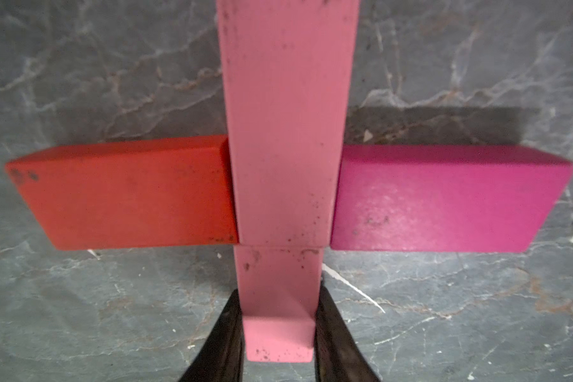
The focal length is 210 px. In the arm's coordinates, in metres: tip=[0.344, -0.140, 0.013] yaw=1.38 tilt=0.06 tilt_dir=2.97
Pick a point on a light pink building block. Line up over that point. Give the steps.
Light pink building block: pixel (279, 340)
Going straight down, the gripper lands at: (280, 303)
Error right in the image ≈ 0.000 m
Error up in the image ≈ -0.003 m
Image right, in the arm's axes = (cos(yaw), sin(yaw)) = (cos(1.38), sin(1.38)) = (0.190, 0.982)
Image up, in the arm's axes = (-sin(yaw), cos(yaw)) = (-0.982, 0.190)
Move = error right * image right + error up * image up = 0.000 * (0.190, 0.982) + (-0.003) * (-0.982, 0.190) = (0.003, -0.001) m
New position = tip + move = (0.344, -0.140) + (0.003, -0.001) = (0.347, -0.141) m
Distance to move = sqrt(0.003^2 + (-0.001)^2) = 0.003 m
Lined up to begin with (within 0.02 m)? 0.003 < 0.02, so yes
